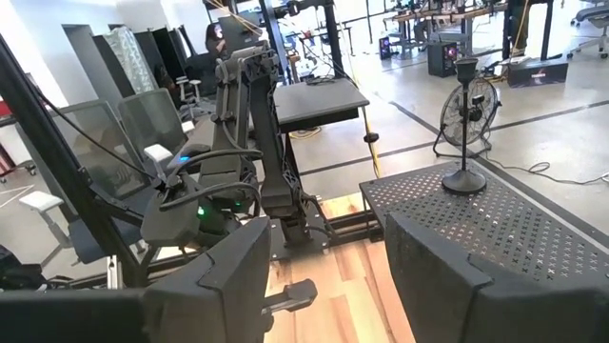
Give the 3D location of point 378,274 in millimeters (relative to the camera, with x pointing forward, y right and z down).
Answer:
(569, 141, 188)

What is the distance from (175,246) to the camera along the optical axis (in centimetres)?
30.9

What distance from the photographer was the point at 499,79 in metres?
3.930

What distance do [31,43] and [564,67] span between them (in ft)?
20.456

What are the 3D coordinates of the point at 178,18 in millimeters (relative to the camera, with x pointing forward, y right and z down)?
(4687, -1885, -2358)

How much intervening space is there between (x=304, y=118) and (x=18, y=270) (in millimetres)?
845

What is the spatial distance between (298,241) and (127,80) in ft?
14.623

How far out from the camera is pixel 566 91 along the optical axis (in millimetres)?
3210

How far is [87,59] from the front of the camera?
4339 mm

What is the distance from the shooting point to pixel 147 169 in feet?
6.836

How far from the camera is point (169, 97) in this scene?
2851 millimetres

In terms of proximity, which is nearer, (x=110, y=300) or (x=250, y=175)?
(x=110, y=300)

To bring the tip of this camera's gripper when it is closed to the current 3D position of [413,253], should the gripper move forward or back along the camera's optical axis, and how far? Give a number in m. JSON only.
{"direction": "back", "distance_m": 0.024}

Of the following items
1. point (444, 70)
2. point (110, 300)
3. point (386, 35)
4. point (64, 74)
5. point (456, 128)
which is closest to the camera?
point (110, 300)

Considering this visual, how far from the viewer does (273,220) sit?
72.4 cm

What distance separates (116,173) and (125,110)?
81.5 cm

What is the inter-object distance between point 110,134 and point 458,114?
2.572 m

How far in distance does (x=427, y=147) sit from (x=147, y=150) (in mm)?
2265

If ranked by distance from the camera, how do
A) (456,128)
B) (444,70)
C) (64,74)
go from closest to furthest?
1. (456,128)
2. (64,74)
3. (444,70)

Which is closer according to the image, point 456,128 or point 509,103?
point 456,128

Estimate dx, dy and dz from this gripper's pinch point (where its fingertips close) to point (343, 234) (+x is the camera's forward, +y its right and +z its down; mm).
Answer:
(559, 79, 115)

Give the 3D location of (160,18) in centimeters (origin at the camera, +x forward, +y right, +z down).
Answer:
(471.3, -217.6, -237.3)

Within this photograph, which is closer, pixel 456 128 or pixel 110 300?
pixel 110 300

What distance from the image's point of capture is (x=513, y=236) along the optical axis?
400 millimetres

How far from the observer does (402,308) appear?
49.7 cm

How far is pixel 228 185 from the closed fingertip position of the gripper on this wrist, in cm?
25.3

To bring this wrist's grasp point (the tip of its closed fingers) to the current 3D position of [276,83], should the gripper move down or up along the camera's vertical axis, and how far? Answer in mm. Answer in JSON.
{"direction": "up", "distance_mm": 174}
